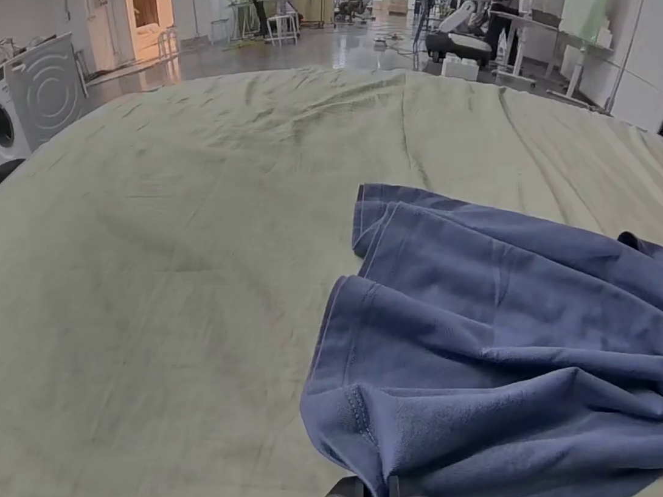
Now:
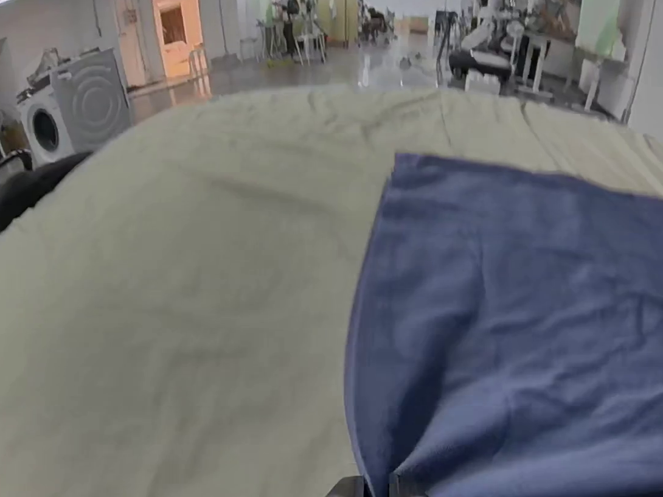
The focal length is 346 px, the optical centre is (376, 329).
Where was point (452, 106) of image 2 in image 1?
[417, 93]
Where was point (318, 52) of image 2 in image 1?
[290, 33]
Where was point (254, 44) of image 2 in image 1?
[226, 25]
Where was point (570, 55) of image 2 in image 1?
[553, 39]
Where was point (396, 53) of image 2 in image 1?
[373, 34]
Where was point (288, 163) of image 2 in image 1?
[191, 181]
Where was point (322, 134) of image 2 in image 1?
[244, 136]
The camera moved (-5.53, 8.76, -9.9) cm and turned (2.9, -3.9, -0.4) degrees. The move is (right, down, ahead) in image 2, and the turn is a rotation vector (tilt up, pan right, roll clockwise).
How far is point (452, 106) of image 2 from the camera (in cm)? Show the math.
Same point in image 1: (417, 93)
Lens distortion: too large to triangulate
Depth by eye ≈ 67.3 cm
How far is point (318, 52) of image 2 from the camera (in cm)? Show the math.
Same point in image 1: (290, 33)
Lens distortion: too large to triangulate
Depth by eye ≈ 423.1 cm
